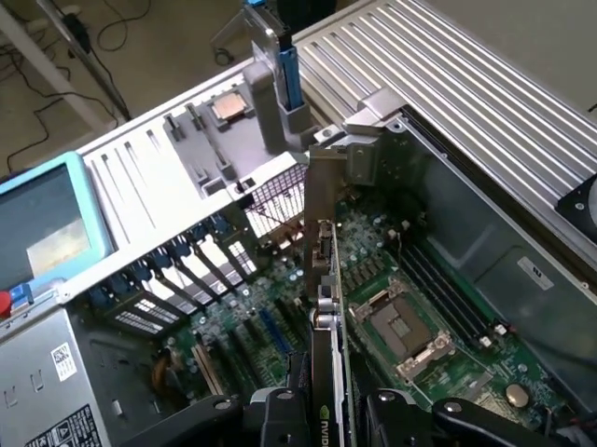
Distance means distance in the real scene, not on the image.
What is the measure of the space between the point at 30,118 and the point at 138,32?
767mm

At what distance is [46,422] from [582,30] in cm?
75.5

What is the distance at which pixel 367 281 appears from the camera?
42.3 cm

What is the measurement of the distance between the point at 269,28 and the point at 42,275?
414 millimetres

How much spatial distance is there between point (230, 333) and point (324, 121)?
340mm

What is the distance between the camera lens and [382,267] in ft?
1.390

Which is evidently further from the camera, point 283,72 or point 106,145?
point 106,145

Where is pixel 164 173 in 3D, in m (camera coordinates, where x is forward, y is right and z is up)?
(0.554, -0.202, 0.082)

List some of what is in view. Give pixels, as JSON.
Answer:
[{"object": "gpu", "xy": [329, 354]}]

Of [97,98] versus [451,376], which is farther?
[97,98]

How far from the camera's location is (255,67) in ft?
1.370

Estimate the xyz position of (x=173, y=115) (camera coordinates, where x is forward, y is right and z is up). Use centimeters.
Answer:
(56.2, -19.2, 17.3)

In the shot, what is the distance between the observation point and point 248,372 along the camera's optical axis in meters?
0.393

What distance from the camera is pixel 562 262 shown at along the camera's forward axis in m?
0.261

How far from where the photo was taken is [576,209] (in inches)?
17.65

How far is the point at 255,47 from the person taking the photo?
0.505 meters

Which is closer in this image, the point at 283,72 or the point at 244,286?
the point at 244,286

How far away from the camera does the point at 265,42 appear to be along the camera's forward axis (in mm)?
458
